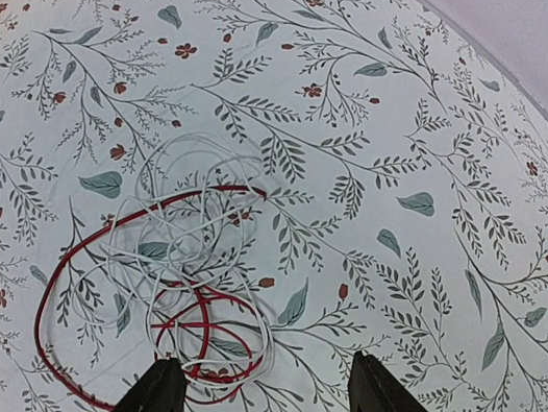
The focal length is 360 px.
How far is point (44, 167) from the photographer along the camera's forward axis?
0.726 ft

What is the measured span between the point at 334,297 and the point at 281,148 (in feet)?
0.353

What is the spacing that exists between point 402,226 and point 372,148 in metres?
0.062

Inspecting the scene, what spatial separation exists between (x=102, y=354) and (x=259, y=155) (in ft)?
0.555

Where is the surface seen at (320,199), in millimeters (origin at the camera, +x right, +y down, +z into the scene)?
(31, -4, 239)

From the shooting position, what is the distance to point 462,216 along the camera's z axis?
250 millimetres

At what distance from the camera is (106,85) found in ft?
0.804

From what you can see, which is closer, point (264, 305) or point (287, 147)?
point (264, 305)

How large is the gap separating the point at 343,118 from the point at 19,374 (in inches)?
11.81

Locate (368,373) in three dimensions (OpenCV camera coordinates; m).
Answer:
(0.025, 0.044, 0.084)

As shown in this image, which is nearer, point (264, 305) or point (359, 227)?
point (264, 305)

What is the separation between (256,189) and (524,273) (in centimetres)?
23.2

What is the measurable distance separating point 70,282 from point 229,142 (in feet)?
0.477

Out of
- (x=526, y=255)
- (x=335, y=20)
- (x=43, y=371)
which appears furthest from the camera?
(x=335, y=20)

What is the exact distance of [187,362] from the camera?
20.0cm

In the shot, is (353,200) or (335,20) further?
(335,20)

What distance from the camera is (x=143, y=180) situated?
0.228 meters

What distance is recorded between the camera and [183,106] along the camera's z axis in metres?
0.247

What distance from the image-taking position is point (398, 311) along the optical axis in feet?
0.736

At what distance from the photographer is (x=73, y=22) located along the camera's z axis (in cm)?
26.0

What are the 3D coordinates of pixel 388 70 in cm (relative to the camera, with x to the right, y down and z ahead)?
(9.9, -11.5, 28.0)

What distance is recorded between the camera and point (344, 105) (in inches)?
10.35

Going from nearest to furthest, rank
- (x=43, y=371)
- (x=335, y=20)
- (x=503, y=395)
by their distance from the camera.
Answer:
(x=43, y=371), (x=503, y=395), (x=335, y=20)
